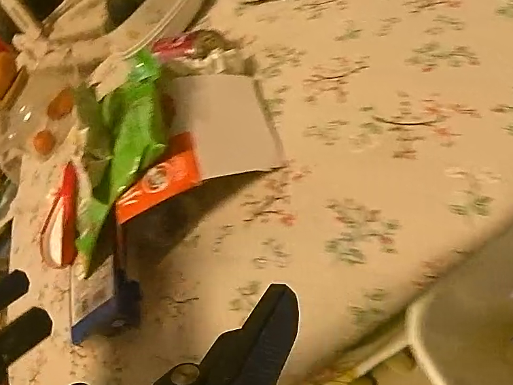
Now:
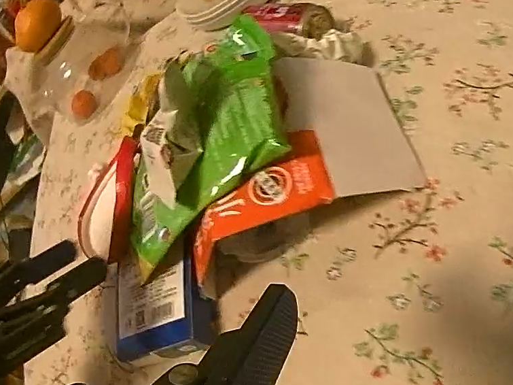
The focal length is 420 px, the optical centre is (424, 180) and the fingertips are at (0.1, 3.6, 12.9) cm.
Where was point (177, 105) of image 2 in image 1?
[89, 124]
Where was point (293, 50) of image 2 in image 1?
[184, 71]
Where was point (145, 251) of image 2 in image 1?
[82, 247]
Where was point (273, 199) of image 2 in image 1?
[159, 187]
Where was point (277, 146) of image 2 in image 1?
[159, 146]
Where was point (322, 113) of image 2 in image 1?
[200, 117]
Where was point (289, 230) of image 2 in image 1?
[186, 217]
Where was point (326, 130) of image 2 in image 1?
[201, 130]
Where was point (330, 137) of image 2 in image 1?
[203, 135]
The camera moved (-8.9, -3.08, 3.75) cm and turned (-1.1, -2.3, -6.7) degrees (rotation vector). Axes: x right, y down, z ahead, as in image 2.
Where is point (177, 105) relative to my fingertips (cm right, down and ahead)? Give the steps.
Match in image 1: (89, 124)
Lens distortion: too large to triangulate
Depth by eye ≈ 20.0 cm
Right of the camera ≈ -13.6 cm
Down from the camera ≈ -4.2 cm
Offset = (right, down, depth) − fingertips = (-13.6, -4.2, 20.0) − (0.1, 3.6, 12.9) = (-13.7, -7.8, 7.1) cm
Between the fingers? no
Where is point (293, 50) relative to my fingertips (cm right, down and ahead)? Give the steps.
Match in image 1: (184, 71)
Lens distortion: too large to triangulate
Depth by eye ≈ 28.0 cm
Right of the camera ≈ -9.3 cm
Down from the camera ≈ -9.3 cm
Offset = (right, down, depth) − fingertips = (-9.3, -9.3, 28.0) − (0.1, 3.6, 12.9) = (-9.4, -12.9, 15.1) cm
Between the fingers? no
